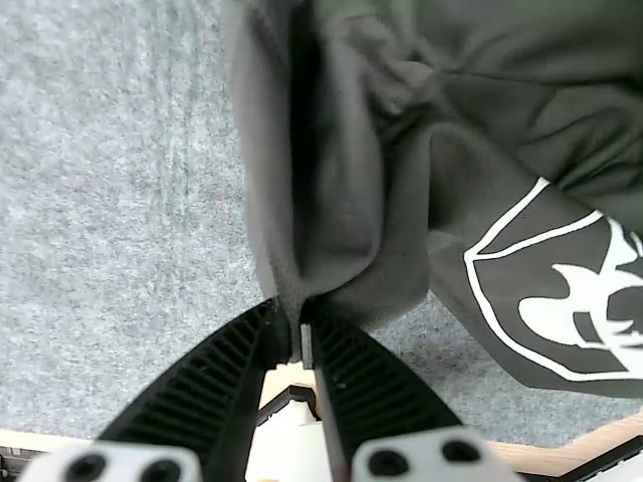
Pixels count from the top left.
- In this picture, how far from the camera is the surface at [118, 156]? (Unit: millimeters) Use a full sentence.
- From where the picture was taken, the surface at [118, 156] is about 196 mm away.
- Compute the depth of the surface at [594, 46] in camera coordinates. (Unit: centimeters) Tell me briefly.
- The depth of the surface at [594, 46] is 15.7 cm.
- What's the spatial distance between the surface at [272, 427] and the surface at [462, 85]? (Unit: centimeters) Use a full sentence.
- The vector from the surface at [272, 427] to the surface at [462, 85] has a length of 21.1 cm.
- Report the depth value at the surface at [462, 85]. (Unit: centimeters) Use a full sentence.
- The range from the camera to the surface at [462, 85] is 16.5 cm.
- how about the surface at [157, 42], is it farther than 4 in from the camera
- yep
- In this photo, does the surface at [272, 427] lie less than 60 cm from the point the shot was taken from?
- yep
